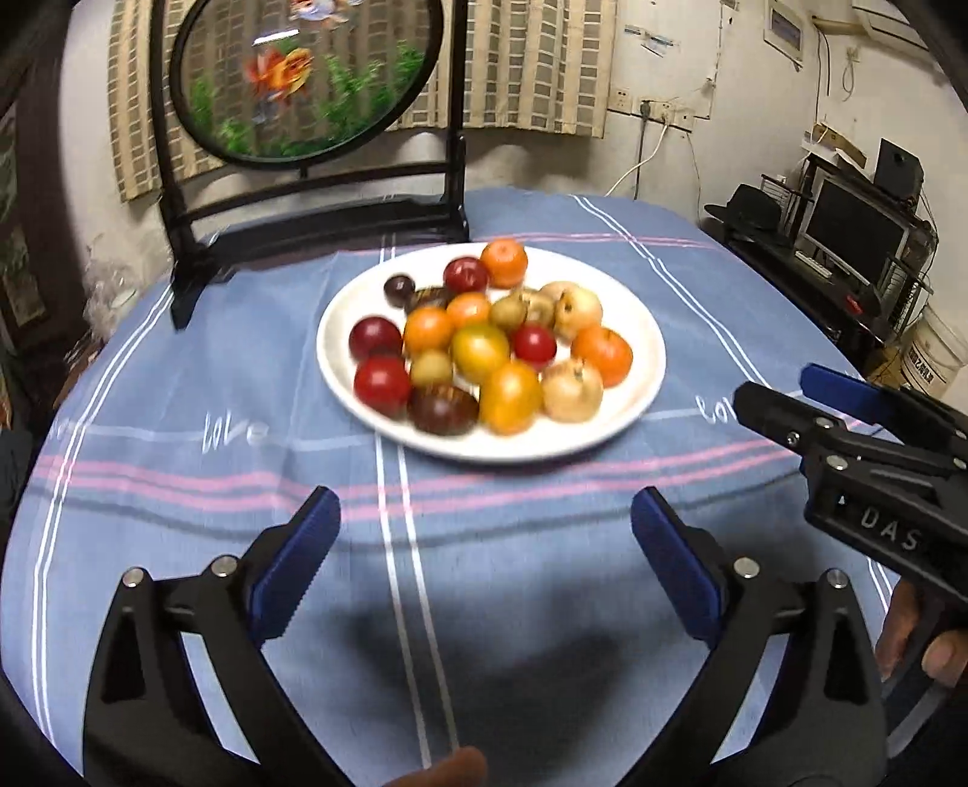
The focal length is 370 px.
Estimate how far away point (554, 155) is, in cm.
92.5
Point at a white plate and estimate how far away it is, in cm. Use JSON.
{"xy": [633, 297], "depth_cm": 29.2}
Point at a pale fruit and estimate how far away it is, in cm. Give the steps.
Pixel: (572, 389)
Edge pixels: (572, 358), (572, 423)
Size in the image = 423 - 358 = 65 px
True size ≈ 3.9 cm
Distance from the camera = focal length * true size / size in the image = 370 * 3.9 / 65 = 22.2 cm
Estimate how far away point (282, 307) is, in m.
0.311
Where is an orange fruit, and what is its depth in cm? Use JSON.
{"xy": [602, 356], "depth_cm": 23.3}
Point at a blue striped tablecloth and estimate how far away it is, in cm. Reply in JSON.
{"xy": [200, 364], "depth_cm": 25.6}
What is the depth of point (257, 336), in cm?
28.1
